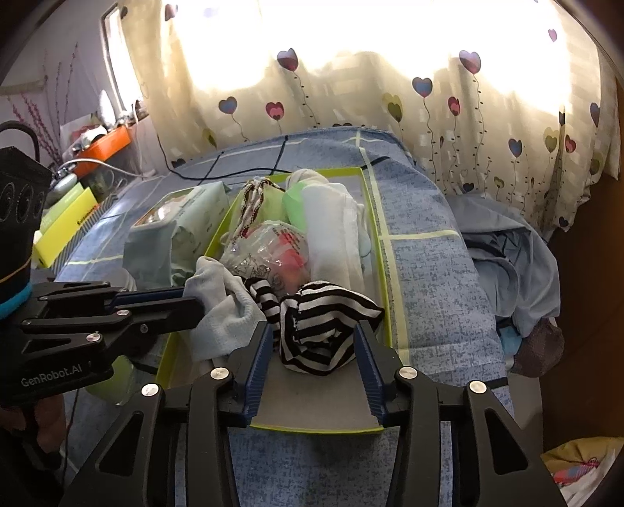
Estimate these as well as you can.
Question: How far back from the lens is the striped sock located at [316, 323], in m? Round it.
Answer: The depth is 0.14 m.

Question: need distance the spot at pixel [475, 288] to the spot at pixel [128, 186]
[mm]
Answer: Close to 949 mm.

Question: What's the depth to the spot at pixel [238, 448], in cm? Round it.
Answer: I'd estimate 12 cm.

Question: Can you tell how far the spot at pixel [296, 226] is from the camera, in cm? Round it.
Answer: About 20 cm from the camera.

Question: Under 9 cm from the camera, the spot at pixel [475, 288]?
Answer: No

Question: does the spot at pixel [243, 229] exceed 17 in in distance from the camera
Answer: No

